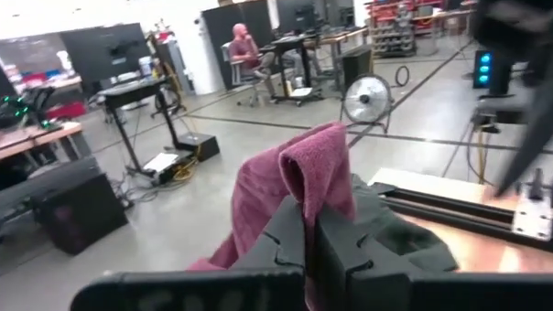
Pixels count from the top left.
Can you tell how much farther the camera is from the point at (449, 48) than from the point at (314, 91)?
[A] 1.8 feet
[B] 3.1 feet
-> B
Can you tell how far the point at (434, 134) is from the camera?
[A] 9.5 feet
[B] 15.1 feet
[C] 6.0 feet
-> A
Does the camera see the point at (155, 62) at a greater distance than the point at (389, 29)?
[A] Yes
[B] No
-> B
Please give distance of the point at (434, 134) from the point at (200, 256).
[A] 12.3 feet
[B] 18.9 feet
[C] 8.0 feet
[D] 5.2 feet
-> C
